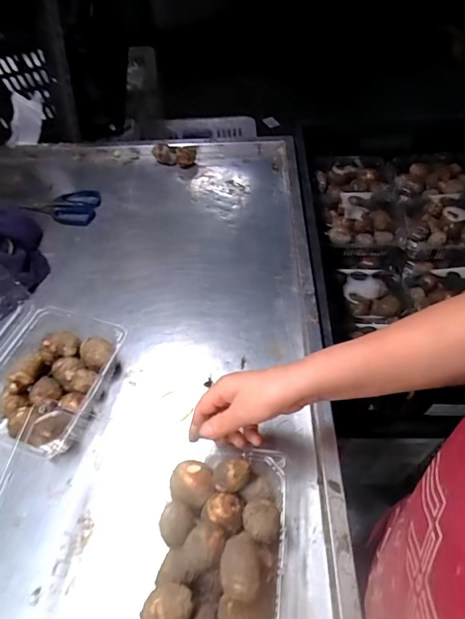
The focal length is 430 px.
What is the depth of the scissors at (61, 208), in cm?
75.1
